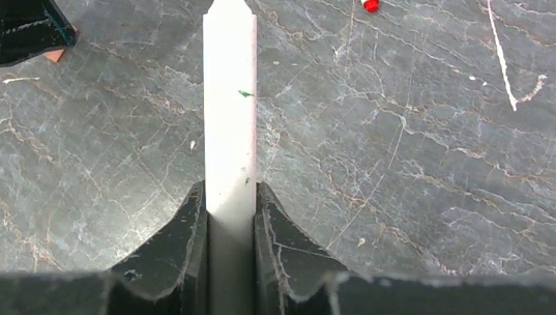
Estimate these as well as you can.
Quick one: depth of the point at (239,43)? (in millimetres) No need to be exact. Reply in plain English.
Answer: 104 millimetres or so.
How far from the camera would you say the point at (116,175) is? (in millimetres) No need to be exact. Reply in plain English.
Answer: Roughly 291 millimetres from the viewpoint.
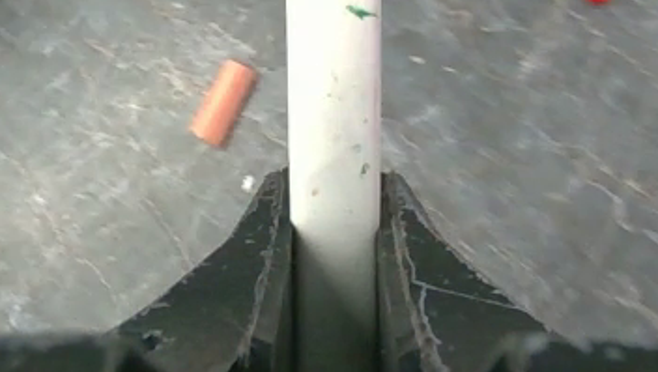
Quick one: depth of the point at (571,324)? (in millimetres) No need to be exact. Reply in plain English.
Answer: 276 millimetres or so.
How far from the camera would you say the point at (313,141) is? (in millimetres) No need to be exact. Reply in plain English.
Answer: Roughly 111 millimetres from the viewpoint.
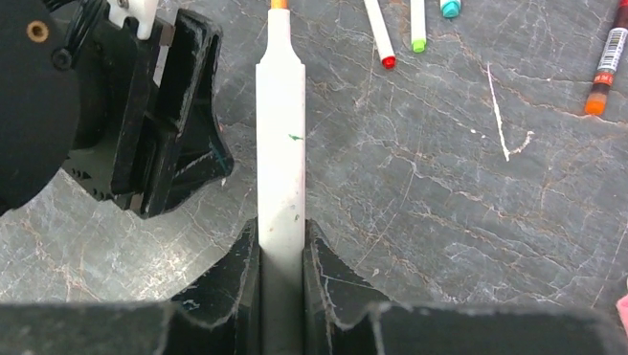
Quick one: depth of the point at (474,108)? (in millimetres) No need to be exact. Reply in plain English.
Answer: 279 millimetres or so.
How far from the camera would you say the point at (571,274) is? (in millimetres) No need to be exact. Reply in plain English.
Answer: Roughly 249 millimetres from the viewpoint.
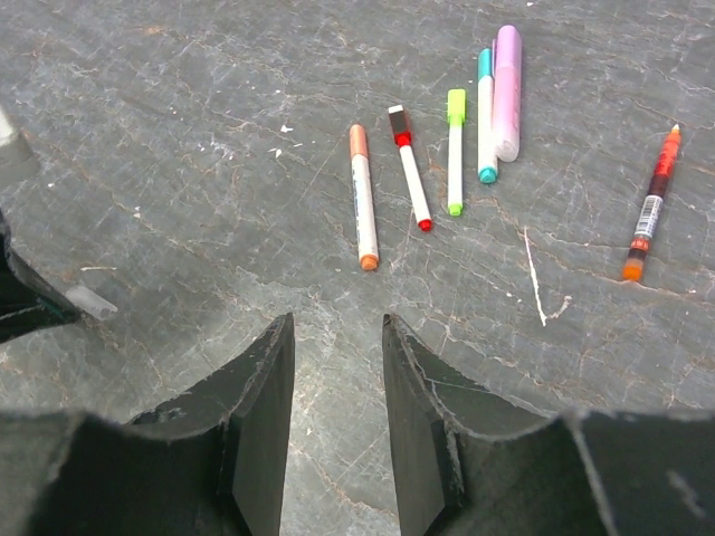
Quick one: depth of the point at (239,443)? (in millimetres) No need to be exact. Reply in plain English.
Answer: 67 millimetres or so.
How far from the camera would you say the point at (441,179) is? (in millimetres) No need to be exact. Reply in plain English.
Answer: Roughly 353 millimetres from the viewpoint.
